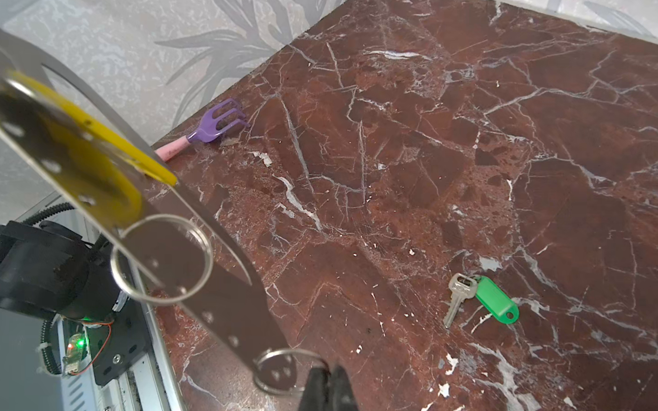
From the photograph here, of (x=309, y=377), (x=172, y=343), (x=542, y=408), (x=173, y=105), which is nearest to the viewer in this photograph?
(x=309, y=377)

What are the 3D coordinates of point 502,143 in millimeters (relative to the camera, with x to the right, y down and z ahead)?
(218, -73, 397)

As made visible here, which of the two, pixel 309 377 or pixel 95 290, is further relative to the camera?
pixel 95 290

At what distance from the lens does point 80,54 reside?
0.513 m

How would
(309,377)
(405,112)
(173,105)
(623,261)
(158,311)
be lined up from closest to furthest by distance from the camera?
(309,377) → (623,261) → (158,311) → (405,112) → (173,105)

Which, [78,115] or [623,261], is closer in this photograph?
[78,115]

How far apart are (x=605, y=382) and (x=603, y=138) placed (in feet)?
0.815

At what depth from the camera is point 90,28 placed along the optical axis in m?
0.502

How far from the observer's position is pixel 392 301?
1.102 ft

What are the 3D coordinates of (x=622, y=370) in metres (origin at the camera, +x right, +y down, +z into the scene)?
(0.240, 0.126, 0.262)

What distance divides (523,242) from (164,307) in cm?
43.4

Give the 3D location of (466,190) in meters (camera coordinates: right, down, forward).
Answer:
(0.164, -0.017, 0.378)

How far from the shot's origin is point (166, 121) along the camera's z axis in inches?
25.68

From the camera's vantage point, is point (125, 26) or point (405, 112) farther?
point (125, 26)

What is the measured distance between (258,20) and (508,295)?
2.137ft

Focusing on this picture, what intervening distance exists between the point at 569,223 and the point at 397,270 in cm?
18.2

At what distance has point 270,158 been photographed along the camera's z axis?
0.493 meters

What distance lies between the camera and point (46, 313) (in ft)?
1.072

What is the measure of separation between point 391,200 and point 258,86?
36.3 centimetres

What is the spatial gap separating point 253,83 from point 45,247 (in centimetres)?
42.1

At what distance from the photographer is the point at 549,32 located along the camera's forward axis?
0.471 meters

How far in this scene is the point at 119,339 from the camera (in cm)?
38.9

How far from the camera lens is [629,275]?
0.962ft
